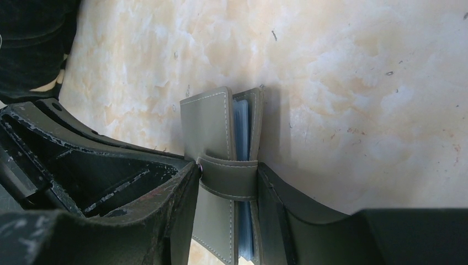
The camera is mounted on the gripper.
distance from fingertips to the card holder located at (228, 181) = 0.017 metres.
